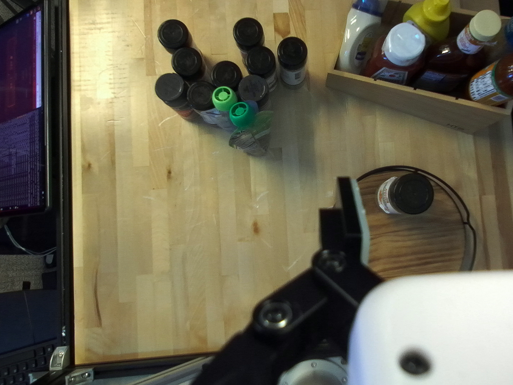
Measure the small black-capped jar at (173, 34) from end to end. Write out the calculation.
Real size: about 4.4 cm
Endpoints: (159, 41), (187, 29)
Apparent size = sqrt((187 - 159)^2 + (41 - 29)^2) = 30 px
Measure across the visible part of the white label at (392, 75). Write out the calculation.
Real size: about 4.9 cm
Endpoints: (375, 73), (406, 78)
Apparent size = sqrt((406 - 375)^2 + (78 - 73)^2) = 31 px
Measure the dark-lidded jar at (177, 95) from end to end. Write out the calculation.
Real size: about 8.2 cm
Endpoints: (159, 77), (197, 115)
Apparent size = sqrt((197 - 159)^2 + (115 - 77)^2) = 54 px
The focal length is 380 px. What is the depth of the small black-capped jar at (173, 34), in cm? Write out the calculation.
Distance from the camera = focal length * real size / apparent size = 380 * 4.4 / 30 = 55.7 cm
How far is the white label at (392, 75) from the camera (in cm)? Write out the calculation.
Distance from the camera = focal length * real size / apparent size = 380 * 4.9 / 31 = 60.1 cm
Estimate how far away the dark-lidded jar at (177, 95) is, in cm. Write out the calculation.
Distance from the camera = focal length * real size / apparent size = 380 * 8.2 / 54 = 57.7 cm
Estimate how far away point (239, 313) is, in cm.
62.5
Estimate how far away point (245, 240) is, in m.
0.635
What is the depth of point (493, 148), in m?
0.662
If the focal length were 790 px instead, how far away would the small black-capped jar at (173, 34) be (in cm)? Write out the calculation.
Distance from the camera = focal length * real size / apparent size = 790 * 4.4 / 30 = 115.9 cm
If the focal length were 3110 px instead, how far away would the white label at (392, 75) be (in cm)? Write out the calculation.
Distance from the camera = focal length * real size / apparent size = 3110 * 4.9 / 31 = 491.6 cm
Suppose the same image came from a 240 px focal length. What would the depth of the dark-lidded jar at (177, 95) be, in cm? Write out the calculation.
Distance from the camera = focal length * real size / apparent size = 240 * 8.2 / 54 = 36.4 cm
